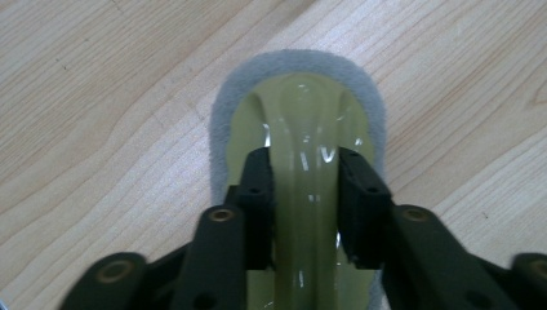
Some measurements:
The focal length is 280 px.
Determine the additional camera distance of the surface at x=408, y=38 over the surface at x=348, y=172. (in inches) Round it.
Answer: 2 inches.
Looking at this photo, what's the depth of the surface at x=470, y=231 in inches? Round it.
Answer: 6 inches.
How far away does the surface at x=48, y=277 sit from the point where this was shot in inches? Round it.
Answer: 6 inches.
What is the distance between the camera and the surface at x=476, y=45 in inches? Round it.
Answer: 6 inches.
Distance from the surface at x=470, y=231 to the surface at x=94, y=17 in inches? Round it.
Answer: 9 inches.
